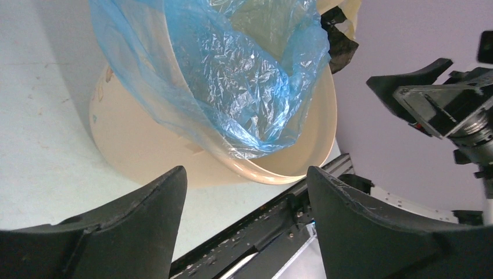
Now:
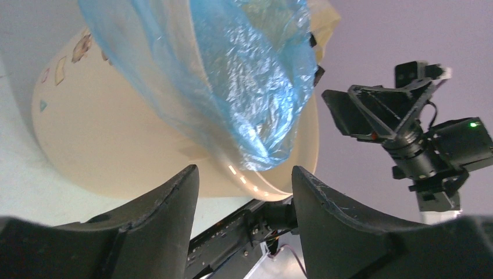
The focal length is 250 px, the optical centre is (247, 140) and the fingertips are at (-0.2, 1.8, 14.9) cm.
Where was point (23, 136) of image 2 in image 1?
[87, 143]
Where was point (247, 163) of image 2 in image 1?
[236, 152]
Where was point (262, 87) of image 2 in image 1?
[246, 83]
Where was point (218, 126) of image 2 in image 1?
[202, 124]
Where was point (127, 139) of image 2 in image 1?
[149, 140]
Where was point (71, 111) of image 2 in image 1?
[111, 121]
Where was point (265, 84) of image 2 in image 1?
[251, 79]
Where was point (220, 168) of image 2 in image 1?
[216, 159]
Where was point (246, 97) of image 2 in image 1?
[227, 96]
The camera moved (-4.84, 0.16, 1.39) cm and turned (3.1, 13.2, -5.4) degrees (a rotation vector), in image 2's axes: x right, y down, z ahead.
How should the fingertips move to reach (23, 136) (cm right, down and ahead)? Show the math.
Match in image 1: (87, 143)
Lens distortion: small
Corrected for the turn = (87, 143) rotated by (-3.1, -13.2, 5.4) degrees = (-10, 137)
Disparity in x = -10 - 23 = -33 px
Pixels from centre = -10 - 247 = -257 px
Depth = (focal length * move right - pixels from centre * move ahead) / disparity = (250 * (-4.84) - (-257) * 1.39) / (-33) = (-1210 - (-357.23)) / (-33) = -852.77 / (-33) = 25.8 cm
Right of the camera: about -23.4 cm
Down from the camera: about -0.4 cm
From the fingertips = (right, down, depth) - fingertips = (-23.4, -0.4, 25.8) - (-0.2, 1.8, 14.9) = (-23.2, -2.2, 10.9) cm
Would closing now pinch that exact spot? no
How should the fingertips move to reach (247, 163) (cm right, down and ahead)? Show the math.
Match in image 1: (236, 152)
Lens distortion: small
Corrected for the turn = (236, 152) rotated by (-3.1, -13.2, 5.4) degrees = (175, 162)
Disparity in x = 175 - 247 = -72 px
Pixels from centre = 175 - 247 = -72 px
Depth = (focal length * move right - pixels from centre * move ahead) / disparity = (250 * (-4.84) - (-72) * 1.39) / (-72) = (-1210 - (-100.08)) / (-72) = -1109.92 / (-72) = 15.4 cm
Right of the camera = (x - centre x) * depth / focal length = (247 - 247) * 15.4 / 250 = 0.0 cm
Down from the camera = (y - centre y) * depth / focal length = (163 - 140) * 15.4 / 250 = 1.4 cm
From the fingertips = (right, down, depth) - fingertips = (0.0, 1.4, 15.4) - (-0.2, 1.8, 14.9) = (0.2, -0.4, 0.5) cm
Would closing now pinch that exact spot? maybe
